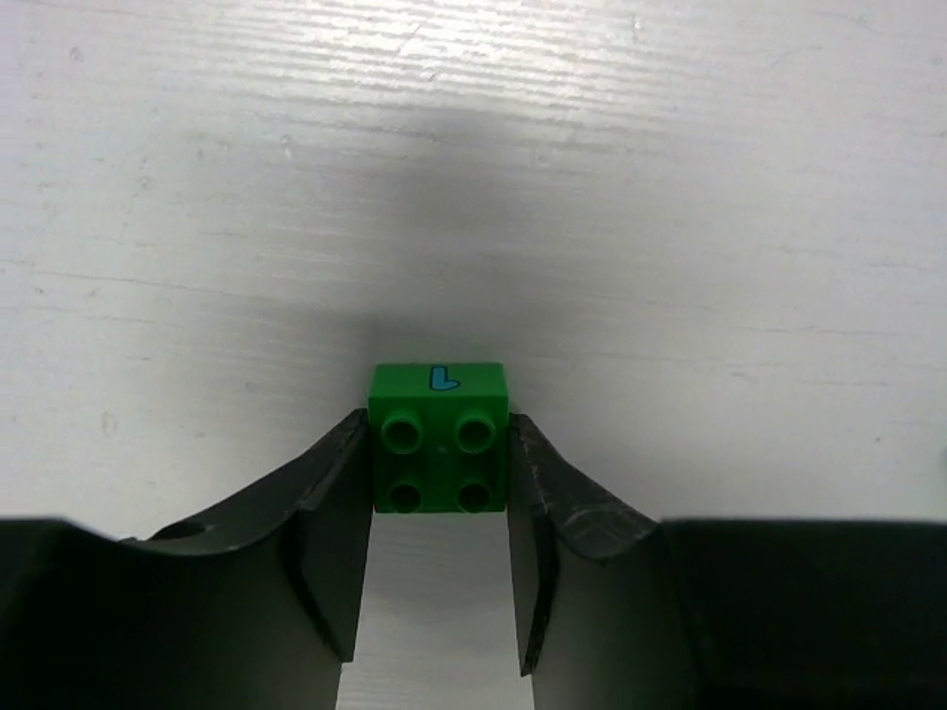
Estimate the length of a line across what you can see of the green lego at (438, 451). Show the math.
True size ≈ 3.5 cm
Endpoints: (438, 366), (438, 511)
Size in the image = 511 − 366 = 145 px
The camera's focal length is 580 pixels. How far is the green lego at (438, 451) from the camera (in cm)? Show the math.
Distance from the camera = focal length × true size / size in the image = 580 × 3.5 / 145 = 14.0 cm
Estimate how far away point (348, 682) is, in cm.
18.3
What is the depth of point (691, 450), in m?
0.155
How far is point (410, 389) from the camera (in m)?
0.131
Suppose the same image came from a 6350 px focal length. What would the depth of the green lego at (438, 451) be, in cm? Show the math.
Distance from the camera = focal length × true size / size in the image = 6350 × 3.5 / 145 = 153.3 cm
